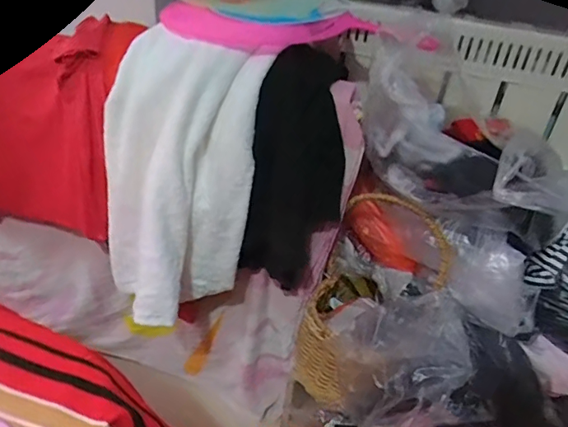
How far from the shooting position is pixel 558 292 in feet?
2.237

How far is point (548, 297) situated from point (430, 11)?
1.465ft

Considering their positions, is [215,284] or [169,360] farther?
[169,360]

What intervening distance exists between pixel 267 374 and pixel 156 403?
31.5 cm

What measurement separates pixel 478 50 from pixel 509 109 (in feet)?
0.572

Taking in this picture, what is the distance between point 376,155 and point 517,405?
1.285 feet

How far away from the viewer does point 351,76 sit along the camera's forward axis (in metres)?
0.785

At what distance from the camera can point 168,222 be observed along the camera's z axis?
652 mm

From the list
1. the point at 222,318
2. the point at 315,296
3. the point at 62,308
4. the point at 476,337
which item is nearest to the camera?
the point at 476,337

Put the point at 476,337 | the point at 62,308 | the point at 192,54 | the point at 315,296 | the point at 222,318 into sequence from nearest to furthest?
the point at 192,54
the point at 476,337
the point at 315,296
the point at 222,318
the point at 62,308

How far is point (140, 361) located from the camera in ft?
3.426

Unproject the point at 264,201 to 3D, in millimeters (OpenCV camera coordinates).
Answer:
(-30, -18, 749)

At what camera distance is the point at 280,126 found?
70.0cm

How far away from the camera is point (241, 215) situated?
669 millimetres

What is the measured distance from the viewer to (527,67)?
2.224ft

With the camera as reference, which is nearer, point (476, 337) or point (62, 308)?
point (476, 337)

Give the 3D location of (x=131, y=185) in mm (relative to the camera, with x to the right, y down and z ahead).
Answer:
(-214, -39, 681)

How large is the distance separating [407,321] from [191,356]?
0.490 meters

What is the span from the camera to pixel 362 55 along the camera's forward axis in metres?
0.758

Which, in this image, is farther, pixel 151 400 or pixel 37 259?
pixel 151 400

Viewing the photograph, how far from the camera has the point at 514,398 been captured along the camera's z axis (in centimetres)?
66.6

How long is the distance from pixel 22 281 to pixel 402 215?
2.529 feet

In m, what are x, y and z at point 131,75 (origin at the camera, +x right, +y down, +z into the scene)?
(-0.201, -0.182, 0.643)
